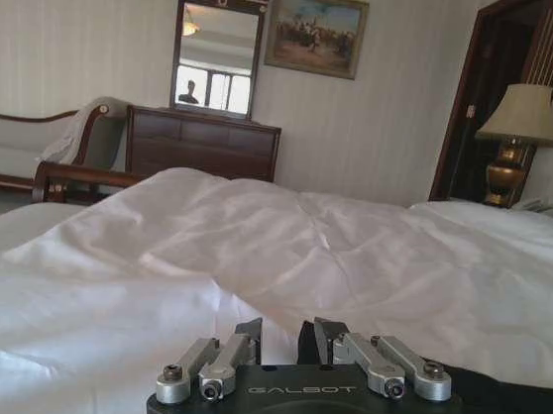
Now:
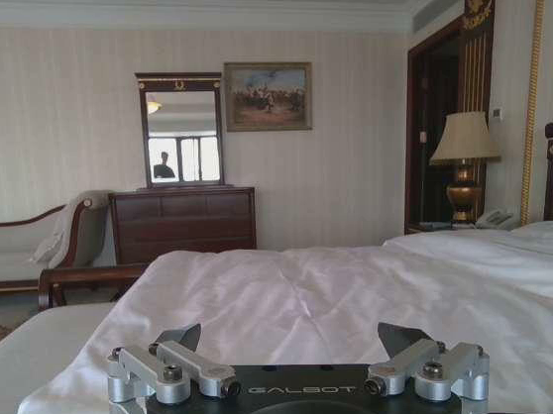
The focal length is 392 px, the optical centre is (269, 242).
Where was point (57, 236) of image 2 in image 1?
[68, 139]
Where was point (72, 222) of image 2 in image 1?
[85, 127]
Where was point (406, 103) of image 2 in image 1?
[462, 70]
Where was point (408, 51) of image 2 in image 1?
[479, 11]
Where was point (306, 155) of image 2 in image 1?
[342, 106]
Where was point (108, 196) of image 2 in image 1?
[127, 108]
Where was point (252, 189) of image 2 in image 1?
[278, 130]
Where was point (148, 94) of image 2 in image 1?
[186, 7]
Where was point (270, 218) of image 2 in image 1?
[290, 166]
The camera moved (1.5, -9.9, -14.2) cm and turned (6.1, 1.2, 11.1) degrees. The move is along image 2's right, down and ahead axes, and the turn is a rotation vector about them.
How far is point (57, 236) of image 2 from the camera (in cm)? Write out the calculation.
Match in image 1: (68, 139)
Lens distortion: small
Corrected for the turn = (68, 139) rotated by (-6.1, -1.2, -11.1) degrees = (49, 222)
Shift in y = 222 - 236 = -14 px
Pixels from centre = 222 - 242 = -20 px
Depth = (focal length × move down - pixels from centre × move ahead) / shift = (392 × (-9.9) - (-20) × (-14.2)) / (-14) = (-3880.8 - 284) / (-14) = -4164.8 / (-14) = 297.5 cm
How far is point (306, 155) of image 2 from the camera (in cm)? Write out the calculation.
Match in image 1: (342, 106)
Lens distortion: small
Corrected for the turn = (342, 106) rotated by (-6.1, -1.2, -11.1) degrees = (309, 141)
Shift in y = 141 - 155 = -14 px
Pixels from centre = 141 - 242 = -101 px
Depth = (focal length × move down - pixels from centre × move ahead) / shift = (392 × (-9.9) - (-101) × (-14.2)) / (-14) = (-3880.8 - 1434.2) / (-14) = -5315 / (-14) = 379.6 cm
